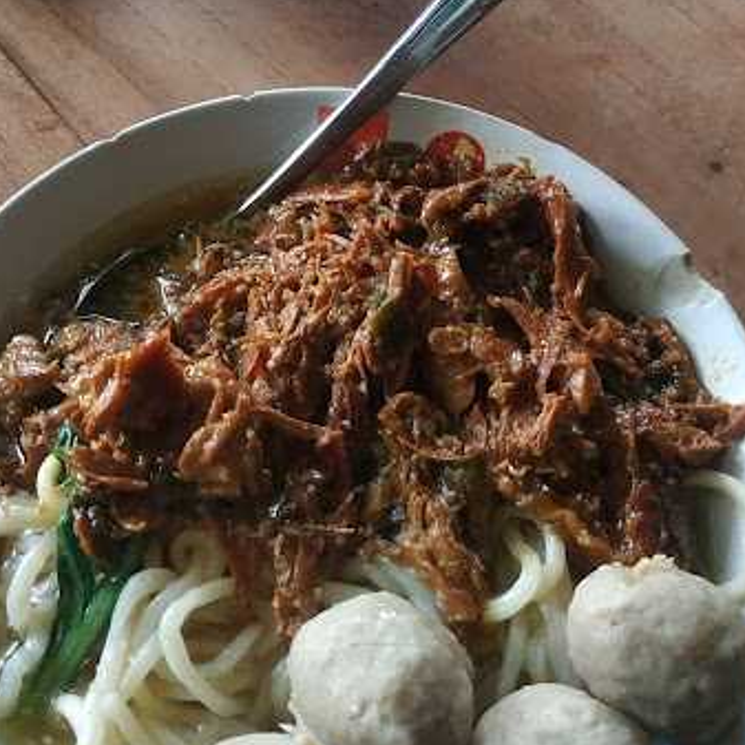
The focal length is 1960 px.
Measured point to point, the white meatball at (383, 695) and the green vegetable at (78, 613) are 8.6 centimetres apart.
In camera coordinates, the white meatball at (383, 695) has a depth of 34.4 centimetres.
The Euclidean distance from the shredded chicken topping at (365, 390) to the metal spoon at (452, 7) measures 9.1 centimetres.
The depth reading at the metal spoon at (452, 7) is 44.0 centimetres.
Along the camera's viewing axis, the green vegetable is 40.3 centimetres out.
